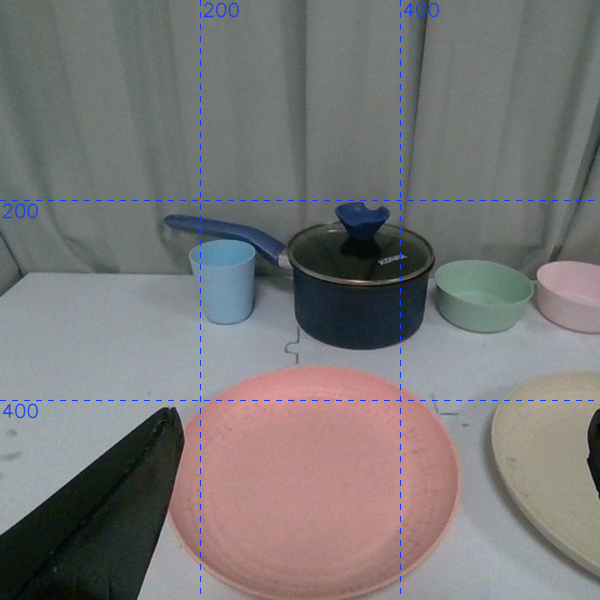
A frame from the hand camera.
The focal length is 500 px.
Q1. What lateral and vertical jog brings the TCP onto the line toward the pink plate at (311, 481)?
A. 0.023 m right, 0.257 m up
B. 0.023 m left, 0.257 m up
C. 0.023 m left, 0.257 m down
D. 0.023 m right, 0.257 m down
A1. C

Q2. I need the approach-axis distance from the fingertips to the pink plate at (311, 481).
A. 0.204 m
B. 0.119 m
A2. A

